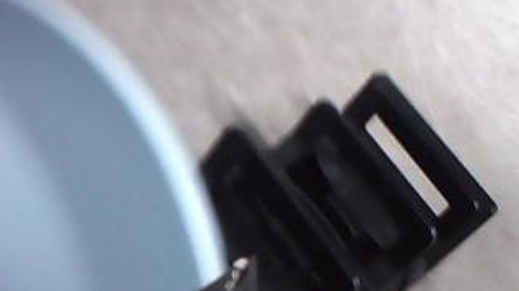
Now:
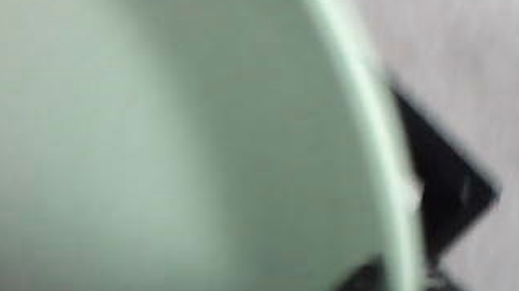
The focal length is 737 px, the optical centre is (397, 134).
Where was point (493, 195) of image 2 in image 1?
[493, 210]
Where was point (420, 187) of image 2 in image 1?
[446, 200]
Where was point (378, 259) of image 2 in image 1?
moved
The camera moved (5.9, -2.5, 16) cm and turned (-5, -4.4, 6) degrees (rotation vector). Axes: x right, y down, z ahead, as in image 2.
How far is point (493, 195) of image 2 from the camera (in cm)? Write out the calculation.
In image 1: (493, 210)
Lens distortion: small
Corrected for the turn = (493, 210) rotated by (5, 4.4, -6) degrees = (555, 133)
Parallax in x = 555 - 493 = 62 px
Pixels from centre = 555 - 397 = 158 px
Depth = (focal length × move right - pixels from centre × move ahead) / parallax = (737 × 5.9 - 158 × 16) / 62 = (4348.3 - 2528) / 62 = 1820.3 / 62 = 29.4 cm
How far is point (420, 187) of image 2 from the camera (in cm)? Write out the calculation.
In image 1: (446, 200)
Lens distortion: small
Corrected for the turn = (446, 200) rotated by (5, 4.4, -6) degrees = (506, 127)
Parallax in x = 506 - 420 = 86 px
Pixels from centre = 506 - 397 = 109 px
Depth = (focal length × move right - pixels from centre × move ahead) / parallax = (737 × 5.9 - 109 × 16) / 86 = (4348.3 - 1744) / 86 = 2604.3 / 86 = 30.3 cm
